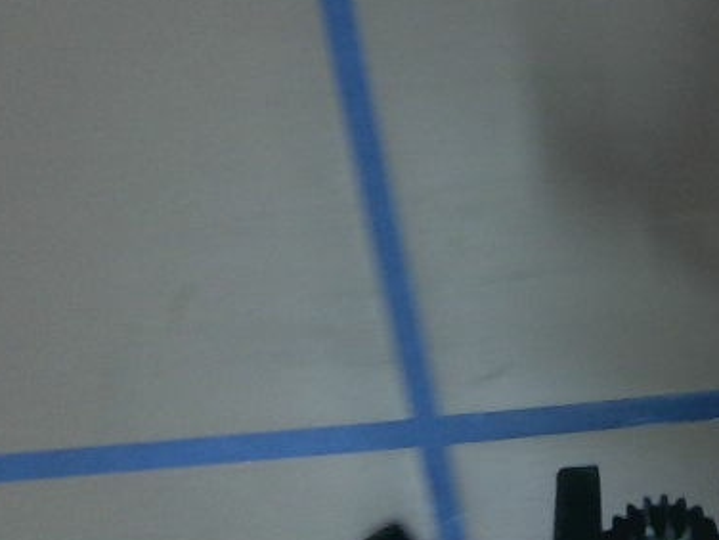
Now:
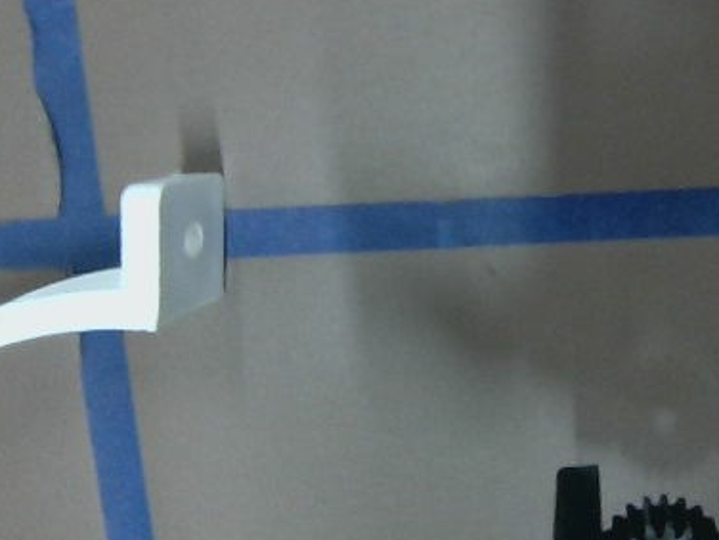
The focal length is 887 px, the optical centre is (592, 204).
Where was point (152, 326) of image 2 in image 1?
out of view
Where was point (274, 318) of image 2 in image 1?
out of view
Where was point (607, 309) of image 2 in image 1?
[11, 523]
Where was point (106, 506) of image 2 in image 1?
out of view
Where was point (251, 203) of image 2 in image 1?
out of view
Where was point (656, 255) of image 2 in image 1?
[36, 491]
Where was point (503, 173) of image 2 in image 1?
out of view
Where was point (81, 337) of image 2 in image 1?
out of view
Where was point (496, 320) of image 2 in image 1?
out of view
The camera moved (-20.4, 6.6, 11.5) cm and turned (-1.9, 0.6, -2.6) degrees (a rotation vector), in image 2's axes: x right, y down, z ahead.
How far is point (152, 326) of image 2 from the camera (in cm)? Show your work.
In image 1: out of view, so can't triangulate
Depth by eye ≈ 15.3 cm
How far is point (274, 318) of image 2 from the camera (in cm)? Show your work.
In image 1: out of view, so can't triangulate
Depth by eye ≈ 18.0 cm
